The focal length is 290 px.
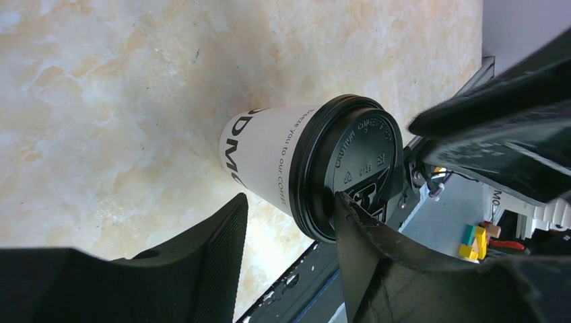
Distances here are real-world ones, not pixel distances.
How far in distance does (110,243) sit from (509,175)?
0.805 feet

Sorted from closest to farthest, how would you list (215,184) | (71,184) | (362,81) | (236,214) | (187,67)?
(236,214), (71,184), (187,67), (215,184), (362,81)

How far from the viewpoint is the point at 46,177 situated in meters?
0.16

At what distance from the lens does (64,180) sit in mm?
169

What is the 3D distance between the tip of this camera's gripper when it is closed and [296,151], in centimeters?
2.5

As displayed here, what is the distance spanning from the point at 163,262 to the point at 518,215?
1541 mm

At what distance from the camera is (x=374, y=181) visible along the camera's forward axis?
0.554 ft

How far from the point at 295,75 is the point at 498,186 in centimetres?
18.5

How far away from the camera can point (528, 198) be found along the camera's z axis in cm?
15.4

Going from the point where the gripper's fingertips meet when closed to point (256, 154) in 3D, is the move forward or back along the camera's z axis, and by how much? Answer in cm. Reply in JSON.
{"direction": "forward", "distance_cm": 3.1}

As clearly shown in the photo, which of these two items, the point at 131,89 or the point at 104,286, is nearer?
the point at 104,286

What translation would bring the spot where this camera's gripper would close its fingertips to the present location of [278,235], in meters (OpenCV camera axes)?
(-0.012, 0.056, 0.147)

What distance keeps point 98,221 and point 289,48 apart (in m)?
0.20

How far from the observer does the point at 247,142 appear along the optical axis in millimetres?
193

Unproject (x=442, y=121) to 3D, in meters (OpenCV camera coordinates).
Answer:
(0.082, -0.022, 0.155)

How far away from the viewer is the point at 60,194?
16.9 centimetres

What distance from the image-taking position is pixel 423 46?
42.5cm

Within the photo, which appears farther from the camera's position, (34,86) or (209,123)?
(209,123)

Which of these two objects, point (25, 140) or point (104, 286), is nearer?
point (104, 286)

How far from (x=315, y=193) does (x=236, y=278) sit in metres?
0.06

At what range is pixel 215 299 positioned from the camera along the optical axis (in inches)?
3.22

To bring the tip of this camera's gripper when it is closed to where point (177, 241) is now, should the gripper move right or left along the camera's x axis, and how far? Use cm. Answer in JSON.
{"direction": "left", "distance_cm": 3.4}

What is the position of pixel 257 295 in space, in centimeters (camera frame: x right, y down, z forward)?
(-3.3, 13.5, 29.3)

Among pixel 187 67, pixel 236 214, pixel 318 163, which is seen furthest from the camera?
pixel 187 67

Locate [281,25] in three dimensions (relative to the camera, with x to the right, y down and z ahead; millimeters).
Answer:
(-8, -118, 252)

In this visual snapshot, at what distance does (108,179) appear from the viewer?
184 mm

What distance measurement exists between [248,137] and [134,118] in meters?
0.07
